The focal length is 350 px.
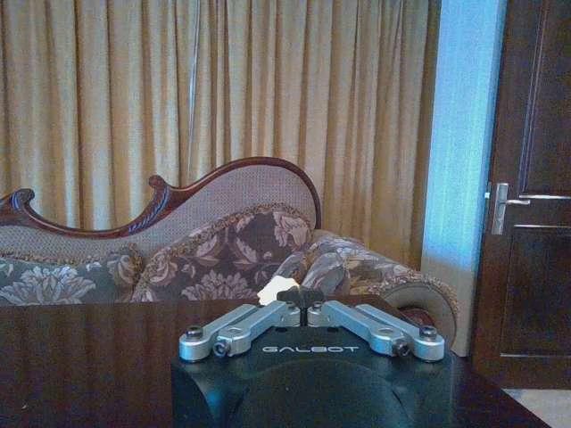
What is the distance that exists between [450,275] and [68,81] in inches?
92.13

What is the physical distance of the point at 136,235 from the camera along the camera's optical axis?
5.248ft

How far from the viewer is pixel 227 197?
5.345ft

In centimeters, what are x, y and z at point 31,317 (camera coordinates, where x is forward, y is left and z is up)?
(46.1, 33.3, -13.6)

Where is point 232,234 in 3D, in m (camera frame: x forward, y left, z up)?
(1.443, 0.202, -0.076)

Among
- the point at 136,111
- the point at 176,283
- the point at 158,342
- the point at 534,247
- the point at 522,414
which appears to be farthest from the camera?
the point at 136,111

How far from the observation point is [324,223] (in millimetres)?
2379

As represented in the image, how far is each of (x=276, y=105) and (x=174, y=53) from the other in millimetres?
672

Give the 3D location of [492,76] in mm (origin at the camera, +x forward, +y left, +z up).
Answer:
(1582, -964, 643)

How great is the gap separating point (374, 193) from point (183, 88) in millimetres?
1402

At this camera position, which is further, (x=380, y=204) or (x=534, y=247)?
(x=380, y=204)

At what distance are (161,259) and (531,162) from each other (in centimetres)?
164.1

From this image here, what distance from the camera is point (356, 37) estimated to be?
2283 millimetres

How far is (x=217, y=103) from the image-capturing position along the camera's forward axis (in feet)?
6.974

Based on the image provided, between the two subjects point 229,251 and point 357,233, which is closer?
point 229,251

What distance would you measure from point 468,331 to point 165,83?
211.2 cm

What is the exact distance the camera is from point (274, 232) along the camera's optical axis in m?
1.462

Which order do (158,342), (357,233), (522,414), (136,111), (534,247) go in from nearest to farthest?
(522,414)
(158,342)
(534,247)
(136,111)
(357,233)

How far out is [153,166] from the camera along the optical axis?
2.084 metres

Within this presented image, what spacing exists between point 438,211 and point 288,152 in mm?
983

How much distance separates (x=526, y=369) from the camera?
5.390 feet

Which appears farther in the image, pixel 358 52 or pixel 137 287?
pixel 358 52

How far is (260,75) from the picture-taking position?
218.6cm
